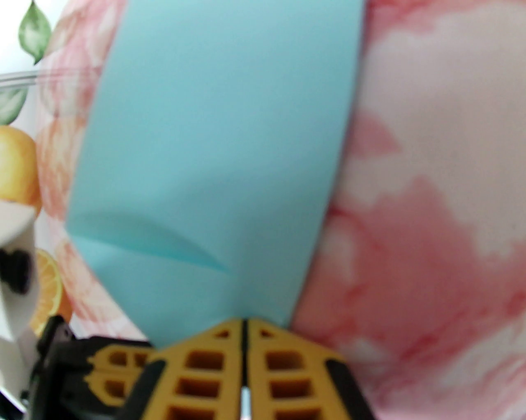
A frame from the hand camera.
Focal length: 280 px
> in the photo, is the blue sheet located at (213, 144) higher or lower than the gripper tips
higher
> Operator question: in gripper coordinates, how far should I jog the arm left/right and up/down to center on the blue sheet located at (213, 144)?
left by 1.2 centimetres, then up by 6.3 centimetres
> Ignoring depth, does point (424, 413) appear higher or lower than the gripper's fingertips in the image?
lower
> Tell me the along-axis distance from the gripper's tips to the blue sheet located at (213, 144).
2.1 centimetres
